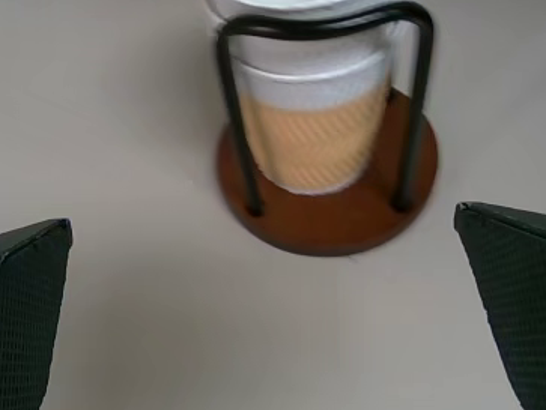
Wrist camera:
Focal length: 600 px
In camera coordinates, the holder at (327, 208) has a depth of 10.6 inches.
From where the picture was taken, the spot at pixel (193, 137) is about 11.7 inches away.
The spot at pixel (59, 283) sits 3.8 inches from the camera.
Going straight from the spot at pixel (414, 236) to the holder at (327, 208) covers 1.5 inches.
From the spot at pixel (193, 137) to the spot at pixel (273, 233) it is 2.8 inches.
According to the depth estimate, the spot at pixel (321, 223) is 10.4 inches from the camera.
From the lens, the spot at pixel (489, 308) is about 4.0 inches away.
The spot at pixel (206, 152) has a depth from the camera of 11.5 inches.
